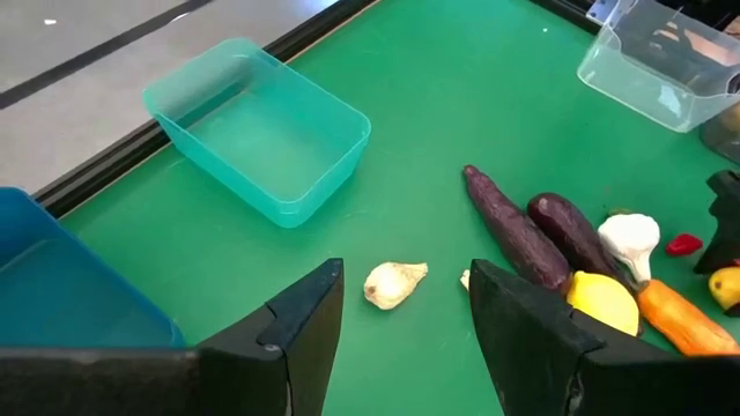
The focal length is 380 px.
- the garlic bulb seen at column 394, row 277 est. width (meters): 0.047
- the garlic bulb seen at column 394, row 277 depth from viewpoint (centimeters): 31.8
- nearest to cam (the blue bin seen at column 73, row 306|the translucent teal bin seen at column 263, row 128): blue bin
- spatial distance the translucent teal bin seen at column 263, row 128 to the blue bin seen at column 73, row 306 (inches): 9.1
